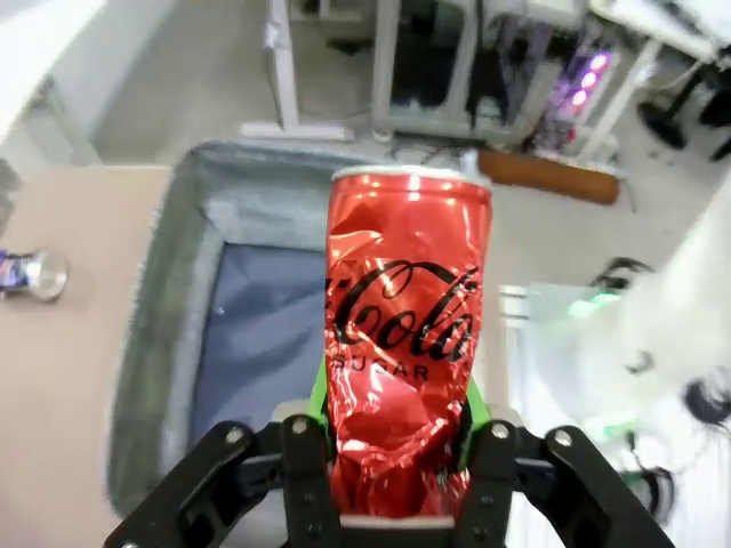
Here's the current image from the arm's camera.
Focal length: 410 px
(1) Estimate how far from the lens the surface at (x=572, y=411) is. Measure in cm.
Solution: In this image, the depth of the surface at (x=572, y=411) is roughly 43.0 centimeters.
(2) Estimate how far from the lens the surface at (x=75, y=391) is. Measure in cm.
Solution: In this image, the depth of the surface at (x=75, y=391) is roughly 31.0 centimeters.
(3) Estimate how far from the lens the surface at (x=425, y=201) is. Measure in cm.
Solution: In this image, the depth of the surface at (x=425, y=201) is roughly 10.6 centimeters.
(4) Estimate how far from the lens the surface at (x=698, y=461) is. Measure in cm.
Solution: In this image, the depth of the surface at (x=698, y=461) is roughly 43.8 centimeters.
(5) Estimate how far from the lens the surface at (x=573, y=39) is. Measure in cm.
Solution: In this image, the depth of the surface at (x=573, y=39) is roughly 104.8 centimeters.
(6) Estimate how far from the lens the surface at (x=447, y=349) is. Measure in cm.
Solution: In this image, the depth of the surface at (x=447, y=349) is roughly 11.0 centimeters.
